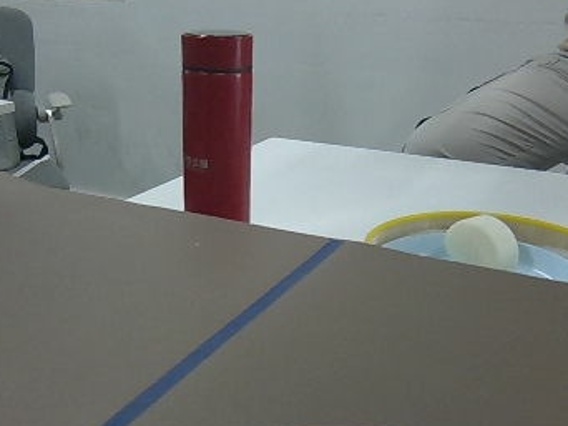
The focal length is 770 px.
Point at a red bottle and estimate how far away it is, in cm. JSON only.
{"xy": [218, 57], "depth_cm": 65.9}
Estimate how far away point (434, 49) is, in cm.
230.1
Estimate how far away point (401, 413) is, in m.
0.35
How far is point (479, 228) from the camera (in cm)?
67.9
